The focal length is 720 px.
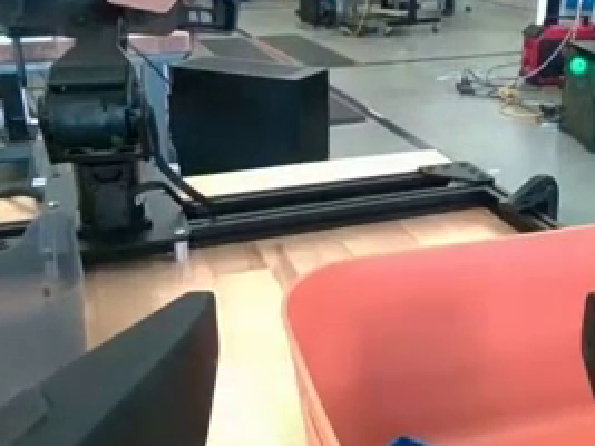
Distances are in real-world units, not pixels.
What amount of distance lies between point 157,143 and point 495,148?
10.398 feet

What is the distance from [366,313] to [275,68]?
2389mm

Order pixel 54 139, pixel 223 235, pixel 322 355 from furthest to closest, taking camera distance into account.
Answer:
pixel 223 235
pixel 54 139
pixel 322 355

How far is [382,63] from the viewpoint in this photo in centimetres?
509.4

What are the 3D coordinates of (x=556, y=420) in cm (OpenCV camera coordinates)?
(15.1, 11.5, 41.4)

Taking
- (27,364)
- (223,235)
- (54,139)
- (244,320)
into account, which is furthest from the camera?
(223,235)

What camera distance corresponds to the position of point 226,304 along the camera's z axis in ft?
1.864

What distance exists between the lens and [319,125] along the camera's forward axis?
2.632 meters

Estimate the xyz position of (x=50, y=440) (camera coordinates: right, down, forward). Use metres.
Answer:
(-0.021, 0.019, 0.064)

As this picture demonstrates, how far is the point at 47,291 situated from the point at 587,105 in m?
3.504

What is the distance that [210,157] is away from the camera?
8.733 ft

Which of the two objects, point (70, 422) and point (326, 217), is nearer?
point (70, 422)

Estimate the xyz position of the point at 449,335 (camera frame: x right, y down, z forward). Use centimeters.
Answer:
(8.3, 6.1, 38.8)

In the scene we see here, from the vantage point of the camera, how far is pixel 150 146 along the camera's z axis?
629 mm

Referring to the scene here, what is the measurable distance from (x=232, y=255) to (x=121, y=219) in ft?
0.335

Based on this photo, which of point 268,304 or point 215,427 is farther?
point 268,304

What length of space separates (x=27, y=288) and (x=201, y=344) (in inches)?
19.36

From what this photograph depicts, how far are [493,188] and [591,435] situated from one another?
36.0 centimetres

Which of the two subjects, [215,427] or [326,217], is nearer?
[215,427]

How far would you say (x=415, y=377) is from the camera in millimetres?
390

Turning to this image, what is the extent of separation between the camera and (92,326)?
545 mm

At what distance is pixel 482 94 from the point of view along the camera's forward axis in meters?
4.451

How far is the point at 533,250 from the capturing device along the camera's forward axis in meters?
0.385
